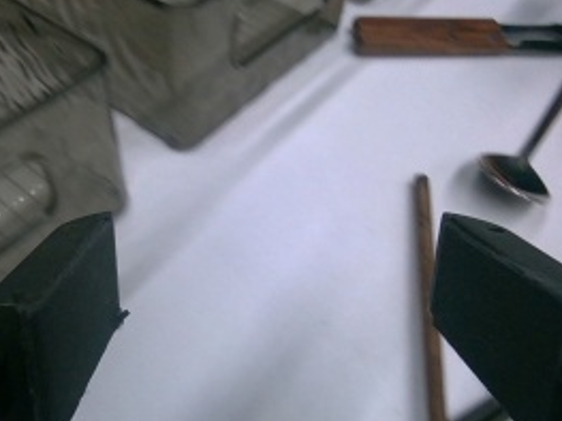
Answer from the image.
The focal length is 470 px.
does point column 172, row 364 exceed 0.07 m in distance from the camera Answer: Yep
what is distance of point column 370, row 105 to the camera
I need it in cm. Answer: It's roughly 26.8 cm from the lens.
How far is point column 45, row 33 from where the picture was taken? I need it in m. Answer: About 0.159 m from the camera.
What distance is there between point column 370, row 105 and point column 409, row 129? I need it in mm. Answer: Straight line: 25 mm.
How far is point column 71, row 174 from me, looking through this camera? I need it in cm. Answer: Roughly 15.8 cm.
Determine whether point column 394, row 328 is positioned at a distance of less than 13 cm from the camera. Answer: Nope
